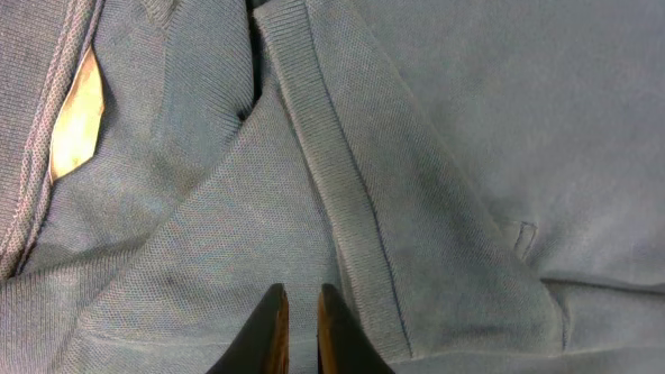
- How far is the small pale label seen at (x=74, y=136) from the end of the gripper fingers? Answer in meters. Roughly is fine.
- About 0.10 m
